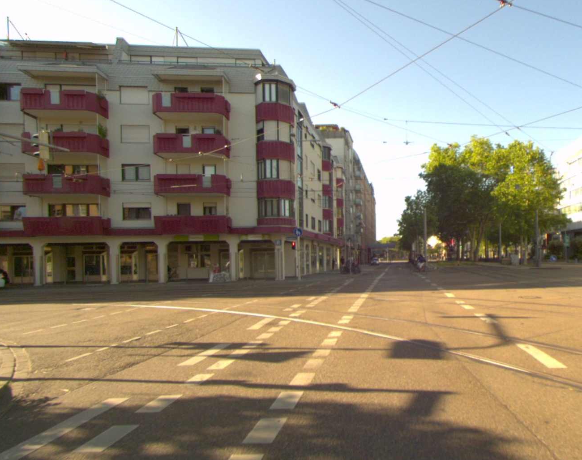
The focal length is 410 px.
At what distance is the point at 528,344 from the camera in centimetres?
691

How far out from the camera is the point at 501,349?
6.78 metres

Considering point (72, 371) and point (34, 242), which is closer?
point (72, 371)

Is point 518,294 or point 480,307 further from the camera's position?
point 518,294

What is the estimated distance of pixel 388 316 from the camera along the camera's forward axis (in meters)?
11.8

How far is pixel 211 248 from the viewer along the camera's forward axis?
1407 inches

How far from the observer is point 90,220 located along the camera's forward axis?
31551 millimetres

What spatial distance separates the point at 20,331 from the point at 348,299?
9591 mm

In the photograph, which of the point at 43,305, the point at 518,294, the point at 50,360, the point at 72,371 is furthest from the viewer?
the point at 43,305

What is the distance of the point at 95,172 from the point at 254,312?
97.0 ft

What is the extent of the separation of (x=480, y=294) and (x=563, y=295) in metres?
3.41

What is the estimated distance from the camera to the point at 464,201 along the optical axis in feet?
202

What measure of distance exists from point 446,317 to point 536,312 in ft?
9.36

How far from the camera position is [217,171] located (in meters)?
32.0

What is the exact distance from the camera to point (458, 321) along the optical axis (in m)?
10.1

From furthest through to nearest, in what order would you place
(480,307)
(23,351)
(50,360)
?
(480,307), (23,351), (50,360)

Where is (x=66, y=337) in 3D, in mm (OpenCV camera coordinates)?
(-5056, 2606, 11133)

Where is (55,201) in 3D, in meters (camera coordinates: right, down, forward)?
(-15.52, -1.75, 33.51)

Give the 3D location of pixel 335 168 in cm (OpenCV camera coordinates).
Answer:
(670, -826, 5630)

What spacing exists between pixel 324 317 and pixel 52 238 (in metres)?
28.0

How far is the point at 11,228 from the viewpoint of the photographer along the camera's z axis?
111 feet

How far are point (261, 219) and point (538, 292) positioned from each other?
20033 millimetres

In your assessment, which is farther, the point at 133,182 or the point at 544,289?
the point at 133,182
